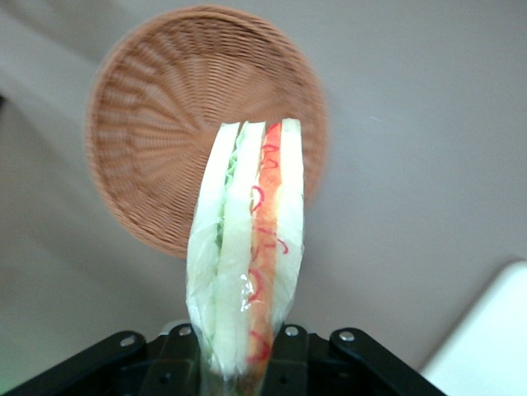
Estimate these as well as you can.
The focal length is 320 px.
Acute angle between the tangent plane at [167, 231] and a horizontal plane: 55 degrees
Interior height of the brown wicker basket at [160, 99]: 4.7 centimeters
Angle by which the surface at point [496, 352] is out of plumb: 89 degrees
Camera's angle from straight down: 8 degrees
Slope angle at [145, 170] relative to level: 5 degrees
